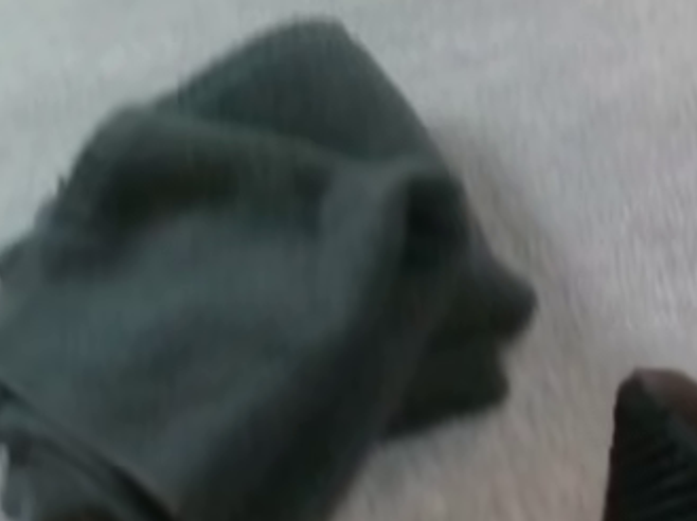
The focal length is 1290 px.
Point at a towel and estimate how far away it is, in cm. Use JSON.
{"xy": [242, 291], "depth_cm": 39.7}
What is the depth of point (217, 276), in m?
0.41
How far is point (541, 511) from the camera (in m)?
0.38
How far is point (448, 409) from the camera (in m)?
0.41
